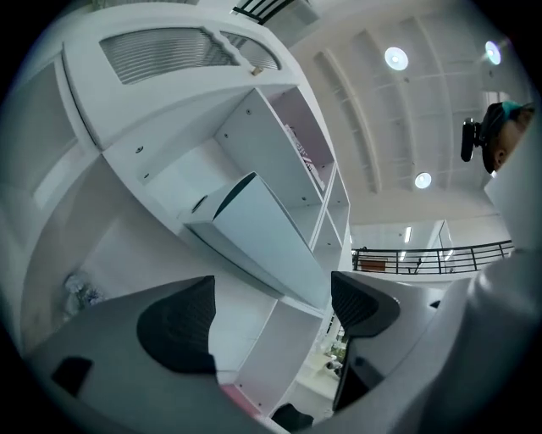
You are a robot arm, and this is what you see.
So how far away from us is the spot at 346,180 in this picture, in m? 5.114 m
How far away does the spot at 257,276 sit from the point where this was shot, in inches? 7.5 in
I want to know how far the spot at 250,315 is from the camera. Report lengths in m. 0.470 m
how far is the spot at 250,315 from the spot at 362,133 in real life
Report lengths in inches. 222.5 in
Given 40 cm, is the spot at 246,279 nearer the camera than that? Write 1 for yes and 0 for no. 1
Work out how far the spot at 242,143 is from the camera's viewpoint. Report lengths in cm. 38.8 cm
